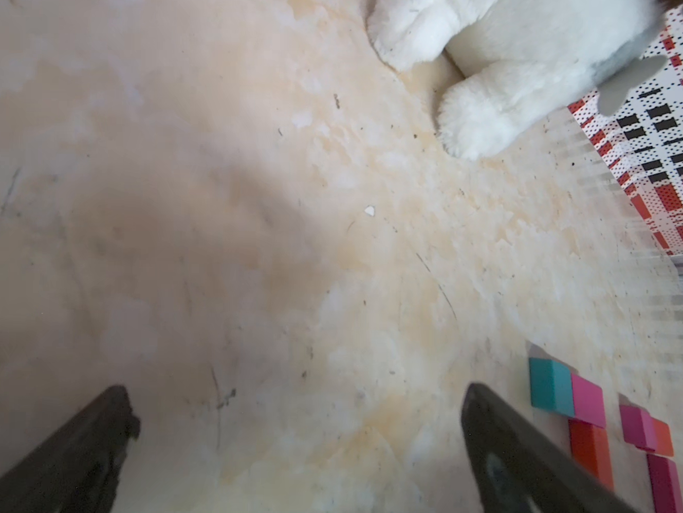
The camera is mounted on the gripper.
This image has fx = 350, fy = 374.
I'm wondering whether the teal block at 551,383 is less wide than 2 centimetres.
No.

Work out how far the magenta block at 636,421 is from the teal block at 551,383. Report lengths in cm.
18

